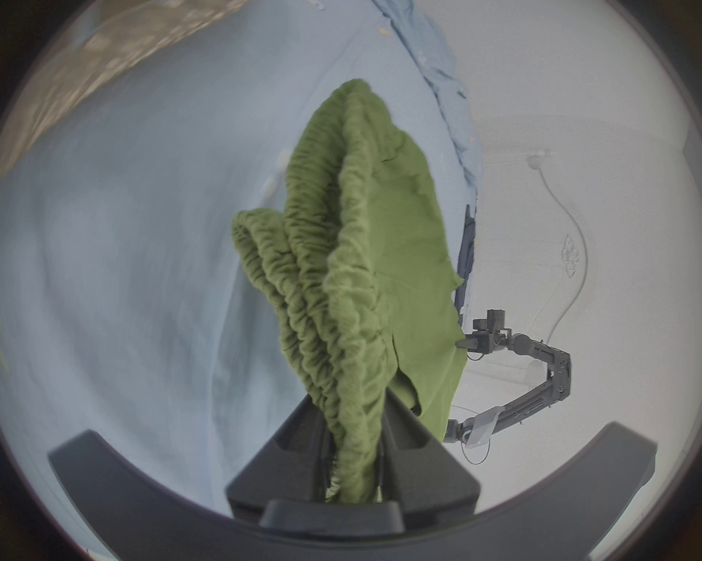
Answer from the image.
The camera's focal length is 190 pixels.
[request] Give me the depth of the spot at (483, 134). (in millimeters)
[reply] About 1063 millimeters.
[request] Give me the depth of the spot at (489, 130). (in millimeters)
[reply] About 1031 millimeters.
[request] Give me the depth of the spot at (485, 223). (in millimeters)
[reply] About 942 millimeters.
